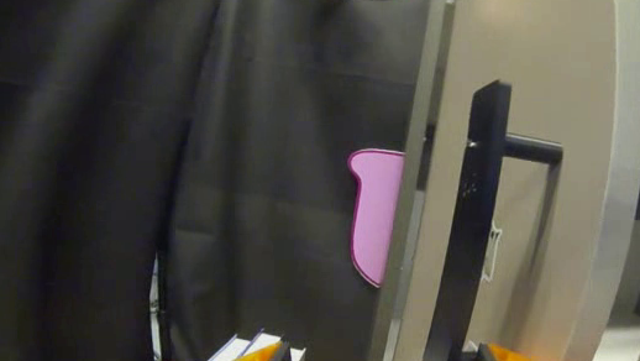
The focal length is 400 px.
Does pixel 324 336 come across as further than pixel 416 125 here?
Yes

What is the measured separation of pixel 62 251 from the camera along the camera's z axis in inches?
16.37

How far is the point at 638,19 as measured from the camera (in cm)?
8.7

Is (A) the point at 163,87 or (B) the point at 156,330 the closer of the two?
(A) the point at 163,87

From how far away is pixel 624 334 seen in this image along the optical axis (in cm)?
43.3

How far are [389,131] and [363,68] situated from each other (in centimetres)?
13.7

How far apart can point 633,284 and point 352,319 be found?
1.772ft

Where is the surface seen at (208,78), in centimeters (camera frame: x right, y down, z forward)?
(-20.1, -19.9, 65.4)

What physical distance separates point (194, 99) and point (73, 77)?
0.883 ft

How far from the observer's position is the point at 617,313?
53.9cm

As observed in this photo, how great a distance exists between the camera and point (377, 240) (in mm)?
686

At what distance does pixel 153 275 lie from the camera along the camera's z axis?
64.1 centimetres

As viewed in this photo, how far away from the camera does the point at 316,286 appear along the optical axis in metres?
0.708

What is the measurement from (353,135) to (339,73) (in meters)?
0.130

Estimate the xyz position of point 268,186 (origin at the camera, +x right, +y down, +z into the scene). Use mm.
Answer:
(-94, 11, 712)

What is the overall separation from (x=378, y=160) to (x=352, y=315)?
33.1cm

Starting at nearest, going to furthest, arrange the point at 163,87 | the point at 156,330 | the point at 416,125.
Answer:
the point at 416,125, the point at 163,87, the point at 156,330

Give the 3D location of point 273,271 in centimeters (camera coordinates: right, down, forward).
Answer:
(-9.1, 19.1, 71.9)

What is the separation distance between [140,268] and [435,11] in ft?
1.886

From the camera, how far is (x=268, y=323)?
723 mm

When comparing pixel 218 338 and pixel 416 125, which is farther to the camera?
pixel 218 338

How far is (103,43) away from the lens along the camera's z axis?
41.6cm

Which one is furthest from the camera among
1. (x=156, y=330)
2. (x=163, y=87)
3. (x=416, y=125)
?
(x=156, y=330)
